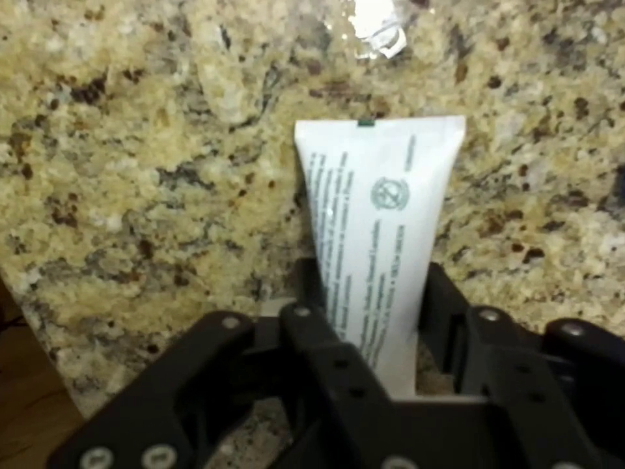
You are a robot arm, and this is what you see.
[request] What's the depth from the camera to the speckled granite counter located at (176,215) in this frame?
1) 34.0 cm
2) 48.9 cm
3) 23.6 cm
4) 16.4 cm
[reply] 4) 16.4 cm
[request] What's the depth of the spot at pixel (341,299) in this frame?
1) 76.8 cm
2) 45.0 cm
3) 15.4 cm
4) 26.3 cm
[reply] 3) 15.4 cm
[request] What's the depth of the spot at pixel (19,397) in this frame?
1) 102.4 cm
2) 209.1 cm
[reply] 1) 102.4 cm
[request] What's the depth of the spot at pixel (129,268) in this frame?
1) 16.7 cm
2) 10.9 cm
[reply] 1) 16.7 cm
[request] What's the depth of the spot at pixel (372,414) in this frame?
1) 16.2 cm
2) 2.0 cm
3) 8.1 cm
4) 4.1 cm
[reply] 3) 8.1 cm
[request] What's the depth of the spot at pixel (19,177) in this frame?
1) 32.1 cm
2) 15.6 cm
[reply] 2) 15.6 cm
